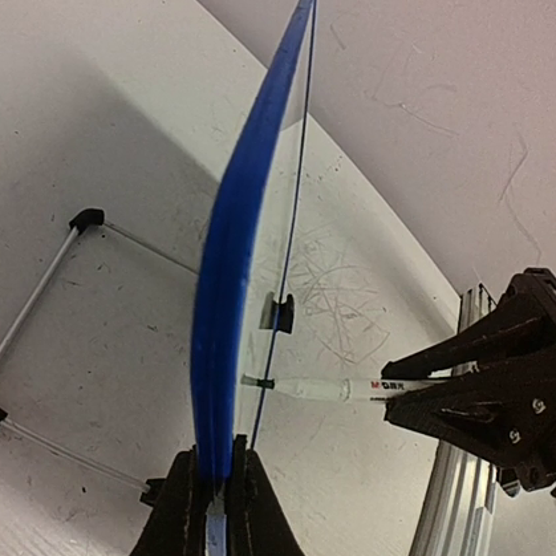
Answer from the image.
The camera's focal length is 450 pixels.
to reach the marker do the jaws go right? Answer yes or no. Yes
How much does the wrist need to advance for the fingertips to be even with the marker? 0.060 m
